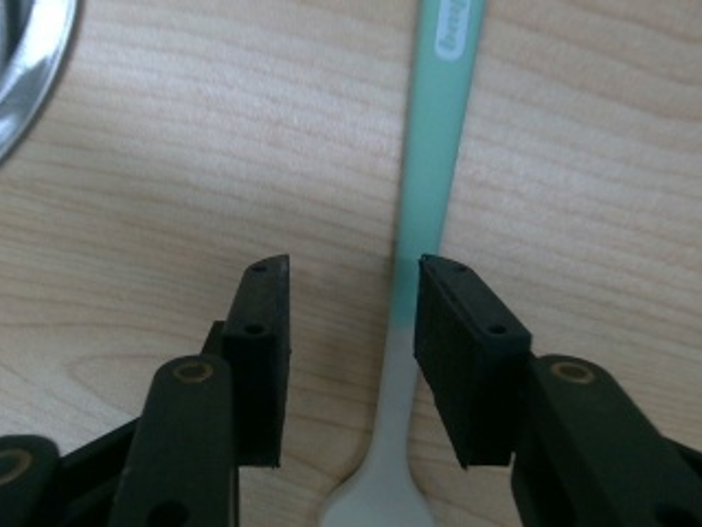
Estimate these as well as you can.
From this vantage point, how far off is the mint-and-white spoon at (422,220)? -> 12.1 cm
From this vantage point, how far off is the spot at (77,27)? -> 11.4 cm
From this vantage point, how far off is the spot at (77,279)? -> 12.1 cm
